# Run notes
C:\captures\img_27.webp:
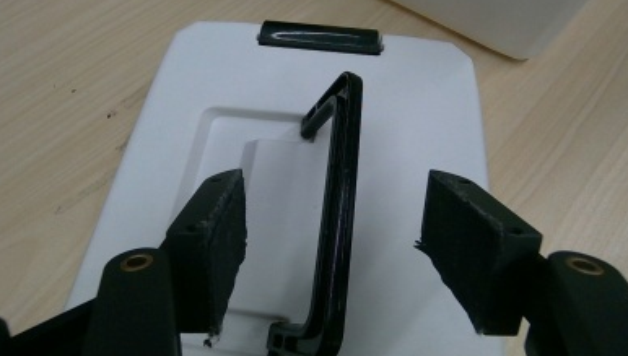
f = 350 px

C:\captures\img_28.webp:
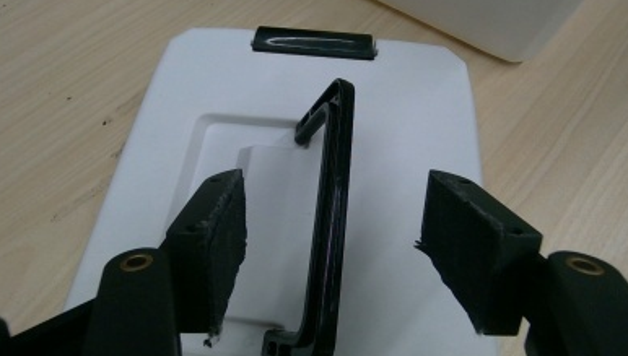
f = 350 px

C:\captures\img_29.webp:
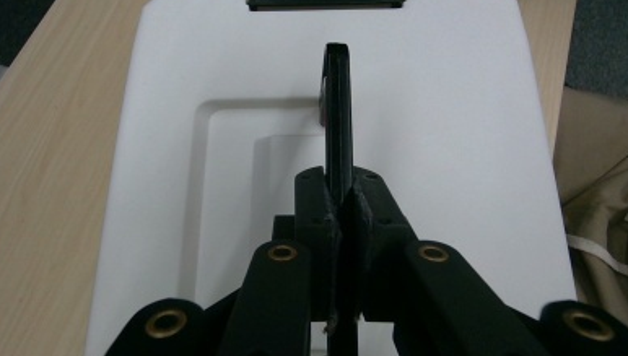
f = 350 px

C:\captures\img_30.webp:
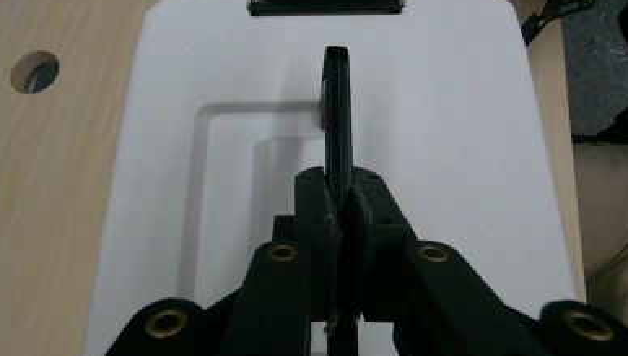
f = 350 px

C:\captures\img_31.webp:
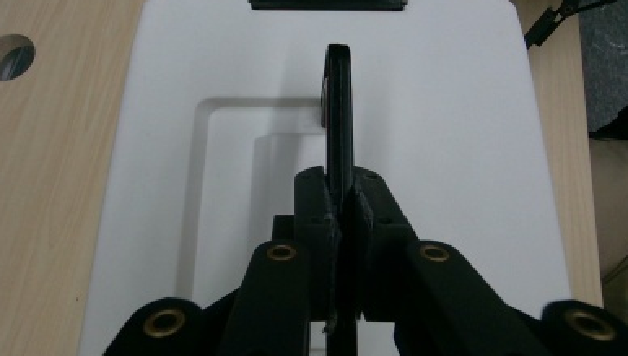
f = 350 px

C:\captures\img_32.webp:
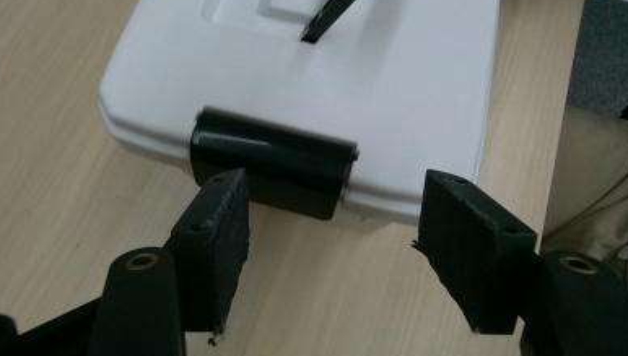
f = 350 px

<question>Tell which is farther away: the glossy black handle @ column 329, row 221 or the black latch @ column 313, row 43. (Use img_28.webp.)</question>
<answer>Of the glossy black handle @ column 329, row 221 and the black latch @ column 313, row 43, the more remote from the camera is the black latch.</answer>
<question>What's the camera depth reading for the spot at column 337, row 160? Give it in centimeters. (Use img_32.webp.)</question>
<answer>The spot at column 337, row 160 sits 14.4 cm from the camera.</answer>
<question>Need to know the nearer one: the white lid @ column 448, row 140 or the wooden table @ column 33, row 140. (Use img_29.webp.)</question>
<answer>Out of the white lid @ column 448, row 140 and the wooden table @ column 33, row 140, closest to the camera is the white lid.</answer>
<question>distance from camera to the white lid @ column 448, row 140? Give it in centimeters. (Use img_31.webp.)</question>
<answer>The white lid @ column 448, row 140 sits 13.2 cm from the camera.</answer>
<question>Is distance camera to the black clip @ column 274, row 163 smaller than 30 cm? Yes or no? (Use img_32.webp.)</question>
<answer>Yes</answer>
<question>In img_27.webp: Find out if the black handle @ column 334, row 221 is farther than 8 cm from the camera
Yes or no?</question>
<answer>Yes</answer>
